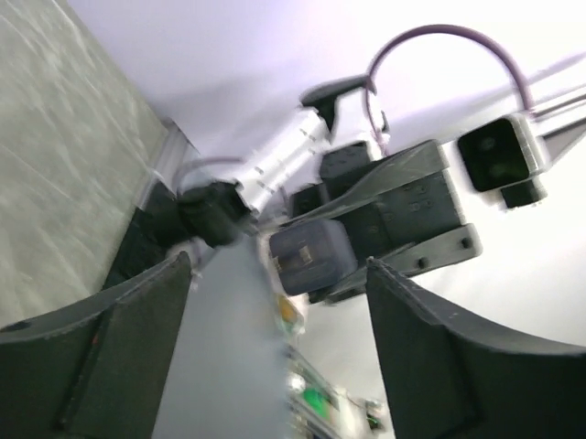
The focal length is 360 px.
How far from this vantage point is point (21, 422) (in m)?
0.062

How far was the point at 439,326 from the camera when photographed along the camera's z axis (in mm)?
79

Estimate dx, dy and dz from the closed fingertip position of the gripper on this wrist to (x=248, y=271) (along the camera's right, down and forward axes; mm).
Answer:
(-91, 93, 653)

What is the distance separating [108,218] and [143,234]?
0.053 metres

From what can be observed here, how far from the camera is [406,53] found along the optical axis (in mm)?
680

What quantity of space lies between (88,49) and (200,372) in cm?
52.5

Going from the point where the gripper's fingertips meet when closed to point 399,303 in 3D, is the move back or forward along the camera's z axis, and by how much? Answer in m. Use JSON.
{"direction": "back", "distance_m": 0.045}

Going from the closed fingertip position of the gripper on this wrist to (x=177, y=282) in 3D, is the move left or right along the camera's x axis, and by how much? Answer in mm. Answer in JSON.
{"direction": "left", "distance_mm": 37}

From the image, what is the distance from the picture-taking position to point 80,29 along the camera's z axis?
0.553m

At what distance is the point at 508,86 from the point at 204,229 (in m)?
0.706

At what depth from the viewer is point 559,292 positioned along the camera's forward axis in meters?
1.041

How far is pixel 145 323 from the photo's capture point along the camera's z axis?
0.345ft

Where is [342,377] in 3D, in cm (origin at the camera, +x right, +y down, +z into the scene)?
(15.8, 48.1, 110.4)

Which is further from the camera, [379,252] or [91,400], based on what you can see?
[379,252]

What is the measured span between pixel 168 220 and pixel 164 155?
199 millimetres

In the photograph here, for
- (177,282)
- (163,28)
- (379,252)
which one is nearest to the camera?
(177,282)

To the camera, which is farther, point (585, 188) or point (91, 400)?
point (585, 188)

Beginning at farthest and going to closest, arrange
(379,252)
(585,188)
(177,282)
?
(585,188), (379,252), (177,282)

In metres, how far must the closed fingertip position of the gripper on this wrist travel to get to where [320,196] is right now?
0.094

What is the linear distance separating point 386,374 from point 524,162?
6.62 inches

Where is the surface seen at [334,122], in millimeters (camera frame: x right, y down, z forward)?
(69, -160, 576)

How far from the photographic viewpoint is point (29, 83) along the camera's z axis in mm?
422

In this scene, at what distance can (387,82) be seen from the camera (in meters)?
0.720

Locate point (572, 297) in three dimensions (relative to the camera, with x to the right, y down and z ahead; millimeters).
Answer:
(842, 228, 1062)

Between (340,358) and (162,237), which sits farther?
(340,358)

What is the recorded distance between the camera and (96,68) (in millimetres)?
556

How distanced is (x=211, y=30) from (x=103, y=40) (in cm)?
18.6
